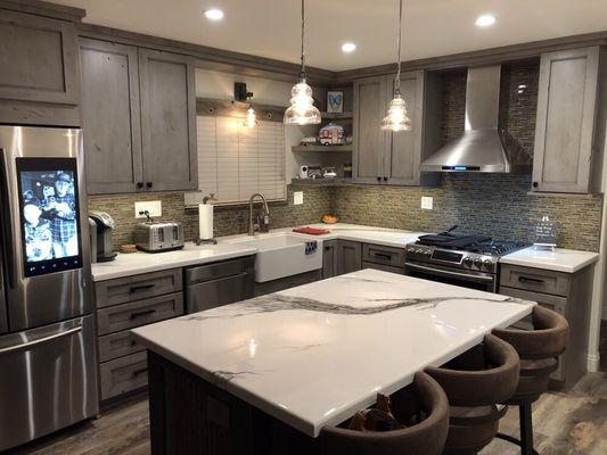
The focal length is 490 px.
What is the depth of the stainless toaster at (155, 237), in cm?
356.1
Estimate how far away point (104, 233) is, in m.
3.188
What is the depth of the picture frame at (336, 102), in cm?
485.9
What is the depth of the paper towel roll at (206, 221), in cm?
391.6
